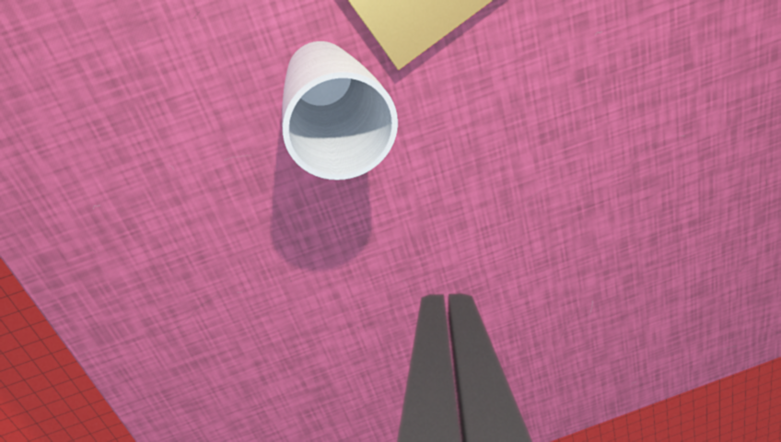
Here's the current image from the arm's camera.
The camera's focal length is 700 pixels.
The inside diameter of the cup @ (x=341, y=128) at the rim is 2.1 inches.
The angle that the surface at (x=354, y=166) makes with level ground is 87°.
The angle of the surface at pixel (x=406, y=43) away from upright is 90°.
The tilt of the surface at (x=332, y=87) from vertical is 90°.
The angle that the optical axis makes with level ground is 57°.
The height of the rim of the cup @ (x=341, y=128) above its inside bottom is 3.1 inches.
